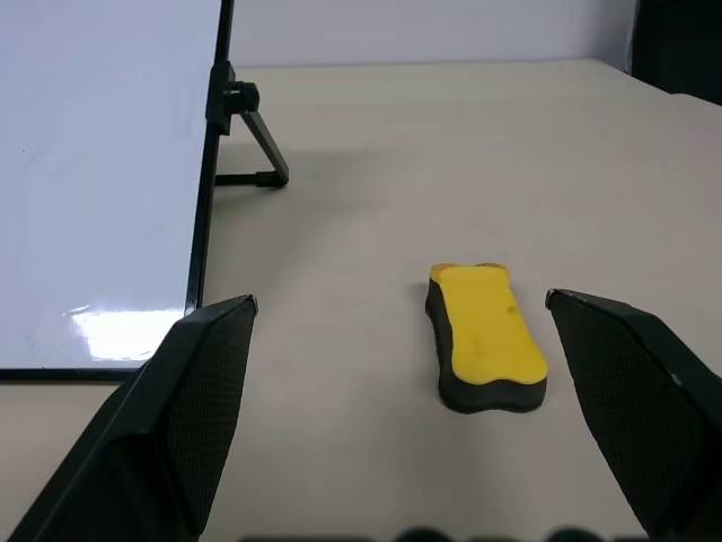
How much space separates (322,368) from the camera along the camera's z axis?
20.7cm

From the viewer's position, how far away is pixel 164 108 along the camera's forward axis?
218 mm

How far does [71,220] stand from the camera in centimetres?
20.0

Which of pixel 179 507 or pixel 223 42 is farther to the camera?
pixel 223 42

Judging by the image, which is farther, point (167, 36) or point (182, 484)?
point (167, 36)

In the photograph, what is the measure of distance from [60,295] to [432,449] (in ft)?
0.564

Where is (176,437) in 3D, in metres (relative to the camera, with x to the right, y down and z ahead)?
(-0.025, 0.023, 0.062)

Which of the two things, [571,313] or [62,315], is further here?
[62,315]

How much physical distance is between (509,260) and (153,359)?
0.230 meters

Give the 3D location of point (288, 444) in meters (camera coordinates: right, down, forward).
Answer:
(-0.026, 0.068, 0.174)

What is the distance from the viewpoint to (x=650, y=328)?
0.074m

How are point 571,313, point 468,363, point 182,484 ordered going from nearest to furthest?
point 182,484 → point 571,313 → point 468,363

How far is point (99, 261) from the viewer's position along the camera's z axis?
0.198m

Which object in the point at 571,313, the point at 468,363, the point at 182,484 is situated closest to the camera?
the point at 182,484

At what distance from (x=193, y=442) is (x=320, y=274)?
7.57 inches

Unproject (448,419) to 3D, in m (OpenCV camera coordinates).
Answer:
(0.039, 0.062, 0.186)

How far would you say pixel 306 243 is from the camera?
281 millimetres

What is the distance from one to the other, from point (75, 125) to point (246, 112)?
0.274 ft

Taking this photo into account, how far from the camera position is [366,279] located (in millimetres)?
256

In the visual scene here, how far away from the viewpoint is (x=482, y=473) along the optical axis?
16.4 centimetres

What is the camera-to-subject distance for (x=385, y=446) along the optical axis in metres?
0.176

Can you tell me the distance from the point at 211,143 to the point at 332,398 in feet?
0.435
